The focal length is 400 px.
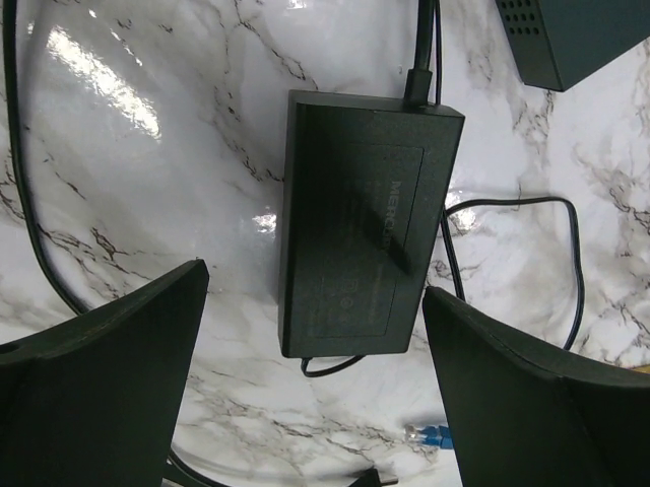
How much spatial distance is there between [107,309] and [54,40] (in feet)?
0.320

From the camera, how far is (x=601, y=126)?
18.2 cm

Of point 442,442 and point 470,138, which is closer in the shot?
point 470,138

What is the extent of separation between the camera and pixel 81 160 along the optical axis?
15.2cm

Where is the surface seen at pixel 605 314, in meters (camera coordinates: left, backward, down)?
(-0.173, -0.245, 0.041)

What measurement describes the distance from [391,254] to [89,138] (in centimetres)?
12.2

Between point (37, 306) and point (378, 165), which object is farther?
point (37, 306)

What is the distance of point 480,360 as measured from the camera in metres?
0.096

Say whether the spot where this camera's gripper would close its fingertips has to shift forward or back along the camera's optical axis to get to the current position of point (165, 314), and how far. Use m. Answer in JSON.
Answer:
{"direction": "back", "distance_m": 0.031}

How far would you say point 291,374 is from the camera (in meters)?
0.224

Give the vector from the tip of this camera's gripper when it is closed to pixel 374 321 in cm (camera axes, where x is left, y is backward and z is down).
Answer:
(-2.6, -1.8, 1.2)

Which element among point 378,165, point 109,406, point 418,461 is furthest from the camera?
point 418,461

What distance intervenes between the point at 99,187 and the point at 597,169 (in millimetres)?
227

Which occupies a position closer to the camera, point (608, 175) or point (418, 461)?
point (608, 175)

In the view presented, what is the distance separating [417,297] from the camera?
165 mm

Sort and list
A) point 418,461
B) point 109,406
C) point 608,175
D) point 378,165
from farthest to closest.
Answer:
point 418,461
point 608,175
point 378,165
point 109,406

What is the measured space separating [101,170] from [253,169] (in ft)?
0.194

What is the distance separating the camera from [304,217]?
0.457 ft

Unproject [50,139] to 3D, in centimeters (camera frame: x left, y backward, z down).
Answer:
(10.4, -14.7, -4.1)

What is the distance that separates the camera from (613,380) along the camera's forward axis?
6.4 centimetres

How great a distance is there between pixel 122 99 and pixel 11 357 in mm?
104

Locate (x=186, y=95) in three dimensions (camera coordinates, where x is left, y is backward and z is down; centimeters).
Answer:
(5.3, -14.8, -5.7)

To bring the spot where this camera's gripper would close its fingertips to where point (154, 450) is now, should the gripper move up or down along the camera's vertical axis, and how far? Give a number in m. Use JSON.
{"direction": "down", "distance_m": 0.039}

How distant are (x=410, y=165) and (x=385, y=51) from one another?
50mm

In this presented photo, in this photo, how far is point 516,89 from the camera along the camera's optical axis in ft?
0.550

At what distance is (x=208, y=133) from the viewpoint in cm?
15.5

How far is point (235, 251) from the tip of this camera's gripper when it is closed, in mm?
51
